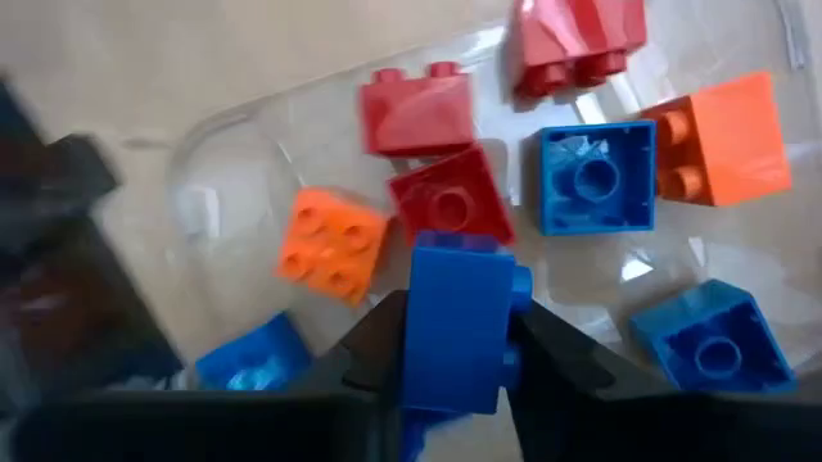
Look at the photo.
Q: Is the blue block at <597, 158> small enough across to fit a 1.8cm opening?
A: No
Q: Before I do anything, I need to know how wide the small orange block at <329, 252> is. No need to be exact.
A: 3cm
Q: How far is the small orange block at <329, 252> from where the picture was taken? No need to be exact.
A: 14cm
